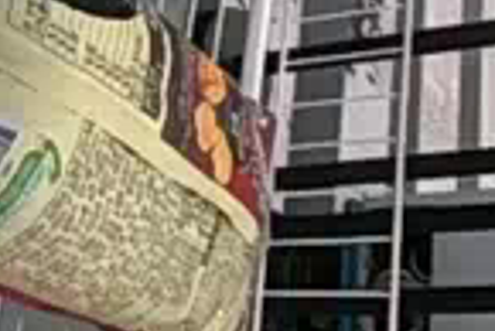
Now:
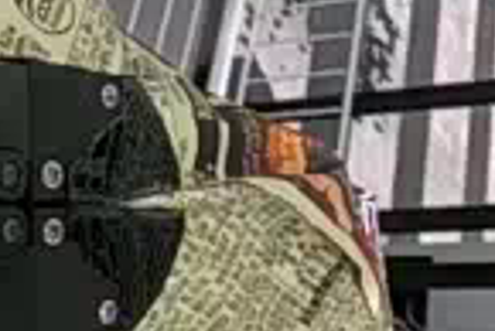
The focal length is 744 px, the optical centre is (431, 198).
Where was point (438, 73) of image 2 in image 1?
[429, 20]
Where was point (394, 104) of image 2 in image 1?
[387, 50]
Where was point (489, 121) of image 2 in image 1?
[480, 67]
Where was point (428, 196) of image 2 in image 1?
[422, 143]
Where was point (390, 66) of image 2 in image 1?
[381, 16]
